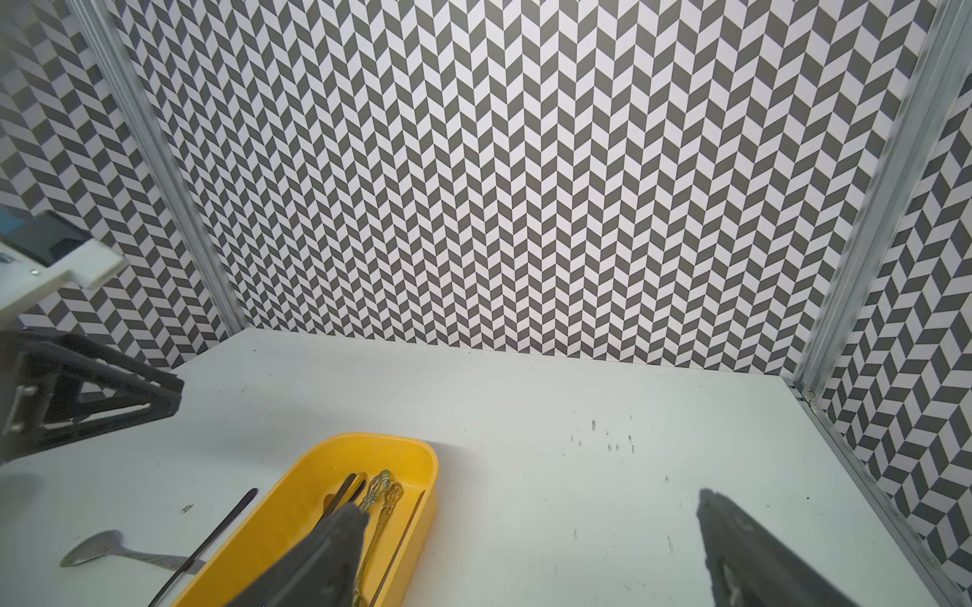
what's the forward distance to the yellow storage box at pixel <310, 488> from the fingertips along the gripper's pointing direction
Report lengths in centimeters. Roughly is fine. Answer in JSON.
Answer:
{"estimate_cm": 21}
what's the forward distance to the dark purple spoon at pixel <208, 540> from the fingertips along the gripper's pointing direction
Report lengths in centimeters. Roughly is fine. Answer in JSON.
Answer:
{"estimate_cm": 16}
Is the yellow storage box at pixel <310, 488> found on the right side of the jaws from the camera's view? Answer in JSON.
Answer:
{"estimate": false}
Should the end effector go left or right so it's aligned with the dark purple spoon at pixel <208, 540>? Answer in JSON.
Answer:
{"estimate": "left"}
